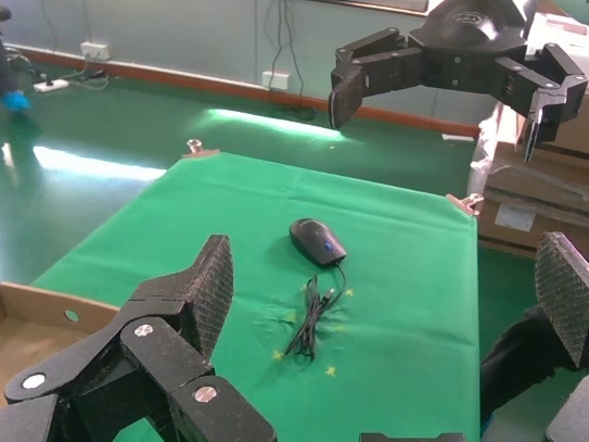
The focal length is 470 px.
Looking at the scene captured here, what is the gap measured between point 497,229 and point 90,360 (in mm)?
1962

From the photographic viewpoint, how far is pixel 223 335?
60.4cm

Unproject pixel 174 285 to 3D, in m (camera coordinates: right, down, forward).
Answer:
(-0.031, 0.017, 0.131)

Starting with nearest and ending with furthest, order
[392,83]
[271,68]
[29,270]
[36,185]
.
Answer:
[392,83] → [29,270] → [36,185] → [271,68]

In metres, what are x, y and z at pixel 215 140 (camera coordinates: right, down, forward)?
(-0.449, -0.467, 2.835)

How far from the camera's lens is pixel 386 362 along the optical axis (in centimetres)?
56.2

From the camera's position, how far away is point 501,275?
5.927ft

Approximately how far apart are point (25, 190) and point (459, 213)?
2130 millimetres

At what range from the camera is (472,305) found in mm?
643

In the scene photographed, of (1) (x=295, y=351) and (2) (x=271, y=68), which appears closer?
(1) (x=295, y=351)

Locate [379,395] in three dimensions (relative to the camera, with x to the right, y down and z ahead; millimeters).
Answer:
(96, 197, 523)

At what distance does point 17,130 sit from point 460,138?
8.625ft

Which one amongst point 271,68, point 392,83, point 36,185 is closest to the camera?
point 392,83

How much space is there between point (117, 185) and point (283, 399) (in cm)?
206.7

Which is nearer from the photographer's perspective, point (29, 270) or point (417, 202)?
point (417, 202)

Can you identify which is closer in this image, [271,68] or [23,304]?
[23,304]

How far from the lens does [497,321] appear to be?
1.603 m

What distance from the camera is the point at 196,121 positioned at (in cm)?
306.7

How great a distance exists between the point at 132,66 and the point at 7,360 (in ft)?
11.029

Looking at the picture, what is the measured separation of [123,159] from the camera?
8.561 feet

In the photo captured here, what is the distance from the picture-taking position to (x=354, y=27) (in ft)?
9.671

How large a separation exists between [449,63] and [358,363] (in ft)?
1.242

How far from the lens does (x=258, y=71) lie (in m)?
3.294
